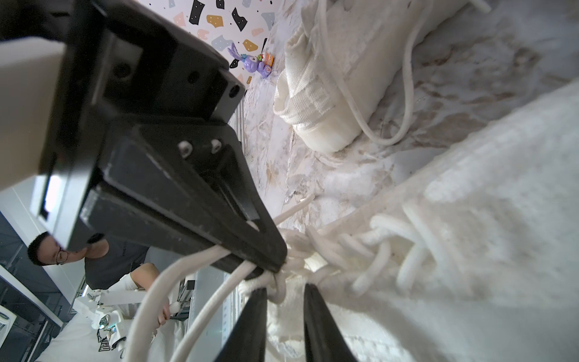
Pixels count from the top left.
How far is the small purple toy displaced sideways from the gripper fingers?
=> left: 2.2 in
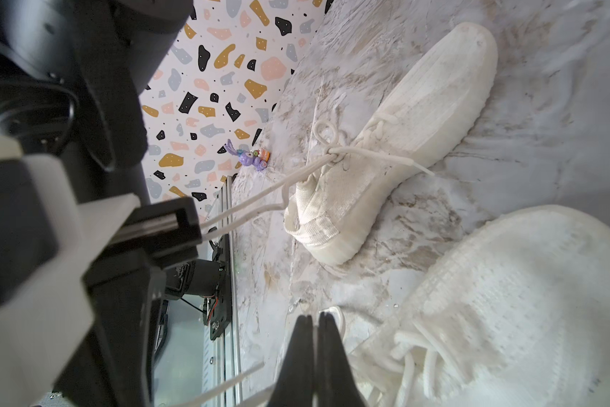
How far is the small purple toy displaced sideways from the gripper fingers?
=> left: 5.2 in
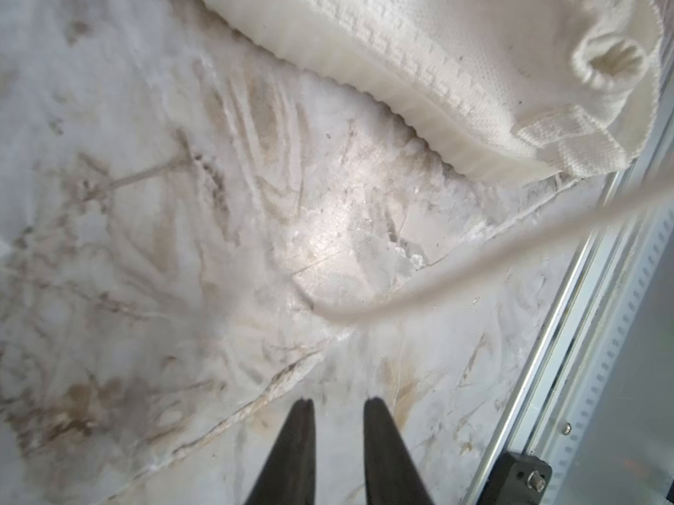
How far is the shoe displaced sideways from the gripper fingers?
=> right: 1.9 in
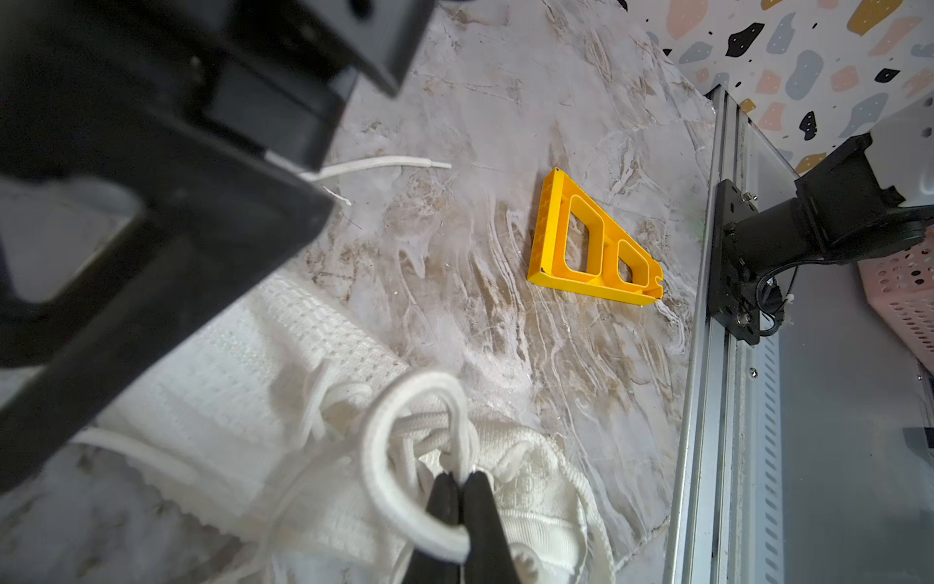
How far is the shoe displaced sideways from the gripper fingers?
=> left: 2.6 in
